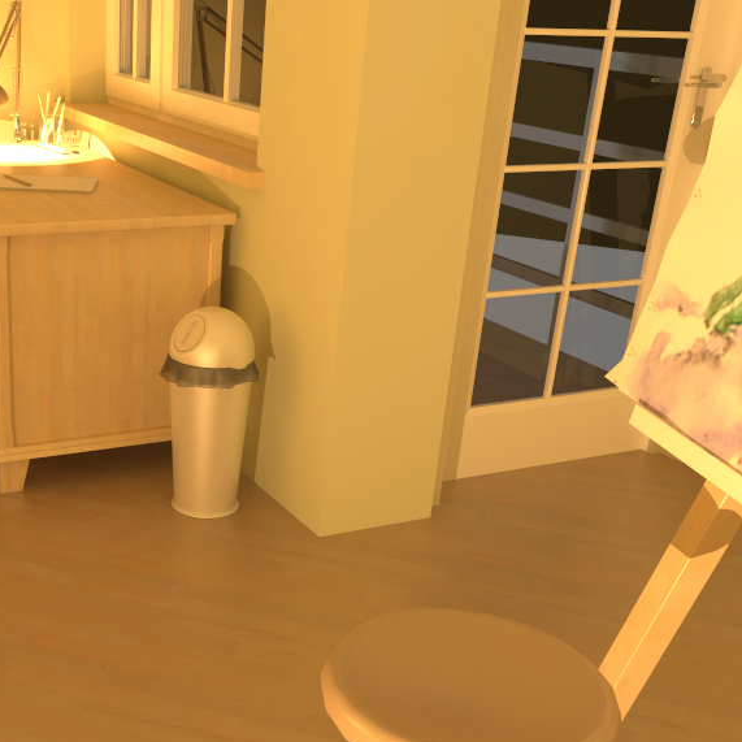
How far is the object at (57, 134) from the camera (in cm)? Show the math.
Endpoints: (35, 141), (81, 141)
True size: about 15.6 cm
Apparent size = 81 - 35 = 46 px
Focal length: about 1150 px
Depth = focal length * true size / apparent size = 1150 * 15.6 / 46 = 390.0 cm
